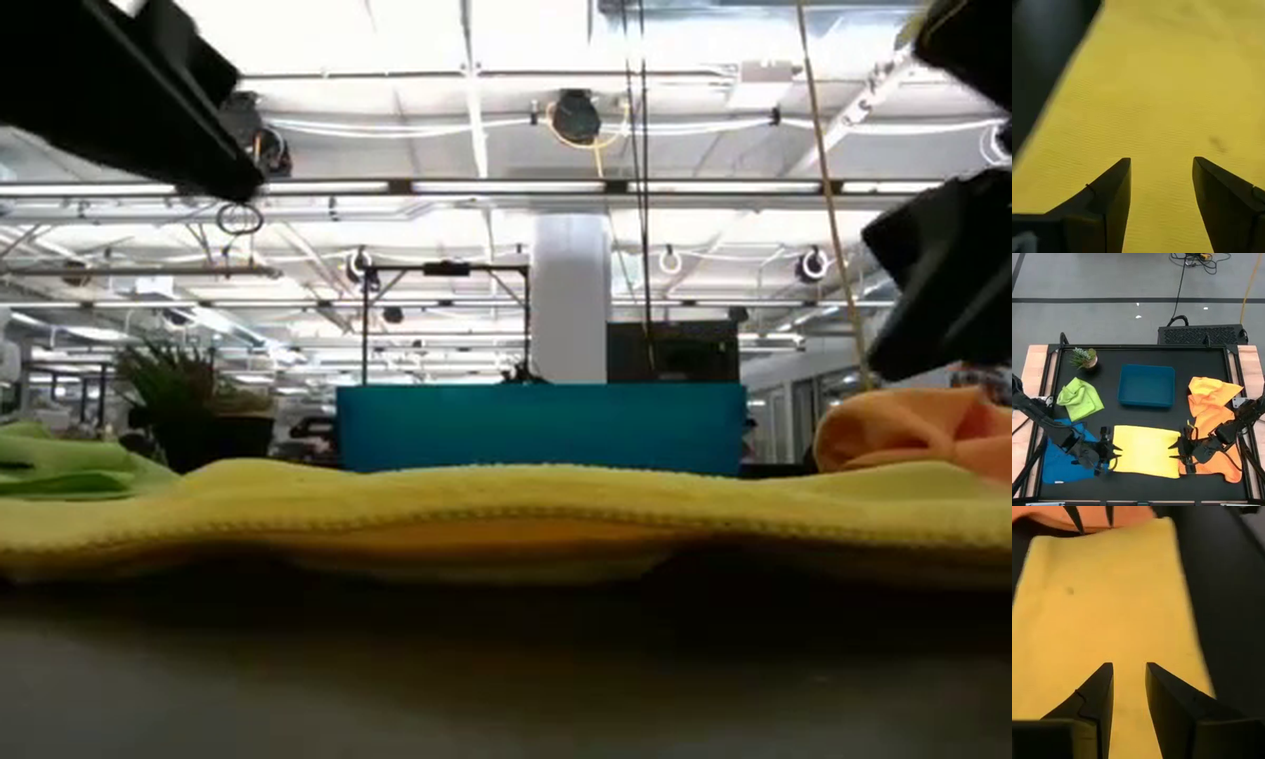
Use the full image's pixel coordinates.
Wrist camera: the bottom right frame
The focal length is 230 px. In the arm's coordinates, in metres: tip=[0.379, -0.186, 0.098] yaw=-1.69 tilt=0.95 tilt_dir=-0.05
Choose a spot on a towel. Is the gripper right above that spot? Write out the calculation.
Towel: at (1100, 603)
Where the gripper would land: (1134, 725)
Gap right in the picture ≈ -0.031 m
Gap up in the picture ≈ 0.136 m
Picture right, in the arm's axes = (cos(yaw), sin(yaw)) = (cos(-1.69), sin(-1.69)) = (-0.119, -0.993)
Picture up, in the arm's axes = (-sin(yaw), cos(yaw)) = (0.993, -0.119)
Move = gap right * picture right + gap up * picture up = -0.031 * (-0.119, -0.993) + 0.136 * (0.993, -0.119) = (0.139, 0.015) m
Goal = tip + move = (0.379, -0.186) + (0.139, 0.015) = (0.518, -0.171) m
Length of the move = sqrt(0.139^2 + 0.015^2) = 0.140 m
Lined up (within 0.02 m)? 0.140 >= 0.02, so no
